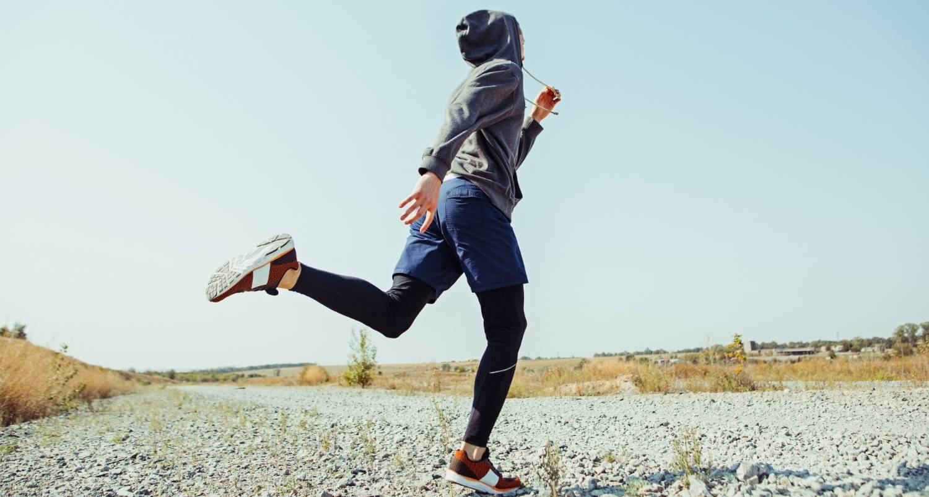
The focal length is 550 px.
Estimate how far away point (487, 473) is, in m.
2.55
